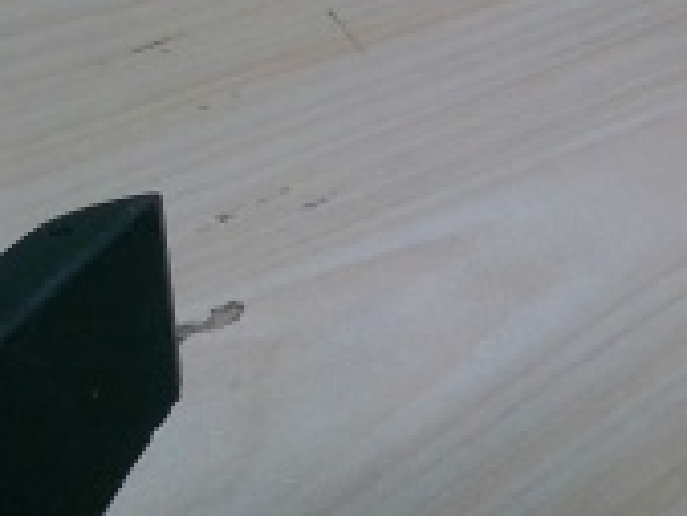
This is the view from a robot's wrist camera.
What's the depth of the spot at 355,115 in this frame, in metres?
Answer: 0.212 m
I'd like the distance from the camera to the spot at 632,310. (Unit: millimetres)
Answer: 177 mm
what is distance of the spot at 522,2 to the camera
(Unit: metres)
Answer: 0.234 m
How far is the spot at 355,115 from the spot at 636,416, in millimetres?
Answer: 95 mm
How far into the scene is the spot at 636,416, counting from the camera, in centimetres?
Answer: 16.4 cm
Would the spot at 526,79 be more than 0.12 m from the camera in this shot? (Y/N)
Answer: Y
